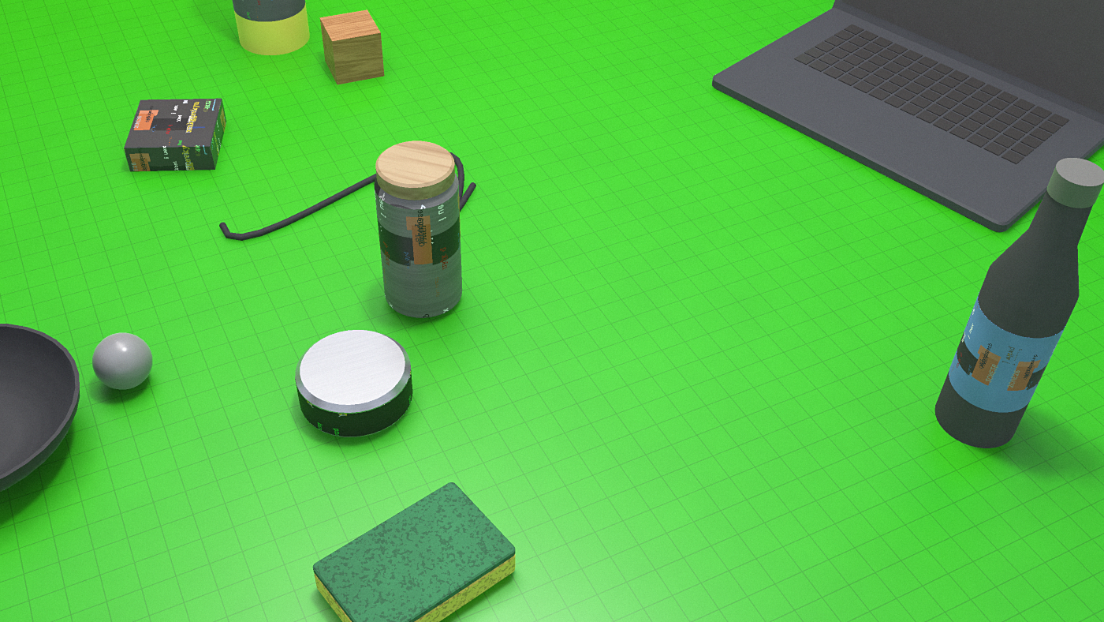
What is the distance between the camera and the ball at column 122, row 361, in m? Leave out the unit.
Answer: 0.827
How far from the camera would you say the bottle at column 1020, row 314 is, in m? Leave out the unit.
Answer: 0.749
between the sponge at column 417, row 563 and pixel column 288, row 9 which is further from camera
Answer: pixel column 288, row 9
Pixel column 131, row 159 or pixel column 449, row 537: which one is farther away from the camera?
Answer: pixel column 131, row 159
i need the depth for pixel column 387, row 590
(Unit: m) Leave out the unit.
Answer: 0.704
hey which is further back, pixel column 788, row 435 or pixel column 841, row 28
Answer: pixel column 841, row 28
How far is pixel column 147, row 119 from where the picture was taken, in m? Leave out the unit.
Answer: 1.069
